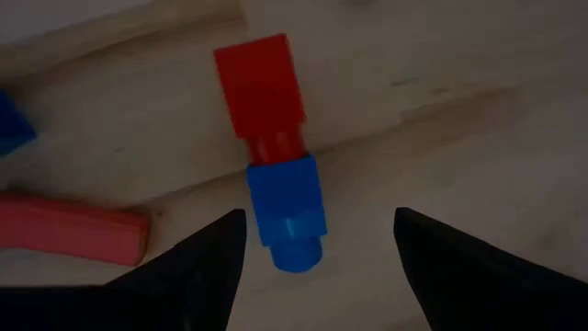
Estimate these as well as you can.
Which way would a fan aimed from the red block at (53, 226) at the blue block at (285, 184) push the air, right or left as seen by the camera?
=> Right
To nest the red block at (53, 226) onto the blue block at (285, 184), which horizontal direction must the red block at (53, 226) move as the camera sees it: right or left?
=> Right
